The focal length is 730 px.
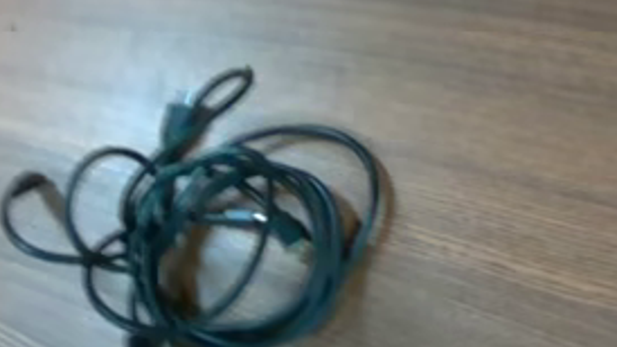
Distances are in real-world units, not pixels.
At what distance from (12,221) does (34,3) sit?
18.4 cm

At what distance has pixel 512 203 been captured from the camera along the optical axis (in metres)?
0.39

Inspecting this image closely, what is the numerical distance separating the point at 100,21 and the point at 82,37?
0.059 ft

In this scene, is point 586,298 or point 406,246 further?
point 406,246

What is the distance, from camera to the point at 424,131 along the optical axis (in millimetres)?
422

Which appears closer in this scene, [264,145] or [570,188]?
[570,188]

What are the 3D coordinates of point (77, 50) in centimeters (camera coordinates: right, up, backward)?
(-17.2, 9.2, -53.9)

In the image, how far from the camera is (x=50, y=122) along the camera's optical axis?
522 mm

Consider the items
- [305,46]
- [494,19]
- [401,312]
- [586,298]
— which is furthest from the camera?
[305,46]

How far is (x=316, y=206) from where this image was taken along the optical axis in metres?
0.41

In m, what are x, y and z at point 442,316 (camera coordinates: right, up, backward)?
(0.069, -0.074, -0.383)

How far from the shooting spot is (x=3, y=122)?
0.54 meters

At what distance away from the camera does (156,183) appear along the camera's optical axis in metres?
0.44

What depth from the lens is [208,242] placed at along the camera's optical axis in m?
0.44

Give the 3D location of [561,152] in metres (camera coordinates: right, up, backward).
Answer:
(0.135, 0.012, -0.391)

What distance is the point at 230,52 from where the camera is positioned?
490 mm

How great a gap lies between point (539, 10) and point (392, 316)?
196 millimetres

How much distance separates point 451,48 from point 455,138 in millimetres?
59

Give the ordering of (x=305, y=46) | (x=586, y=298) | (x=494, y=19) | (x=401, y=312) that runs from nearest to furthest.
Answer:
(x=586, y=298) < (x=401, y=312) < (x=494, y=19) < (x=305, y=46)

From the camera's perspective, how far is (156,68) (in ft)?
1.66

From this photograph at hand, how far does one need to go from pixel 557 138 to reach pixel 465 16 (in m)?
0.10

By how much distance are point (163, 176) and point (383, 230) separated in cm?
13.8
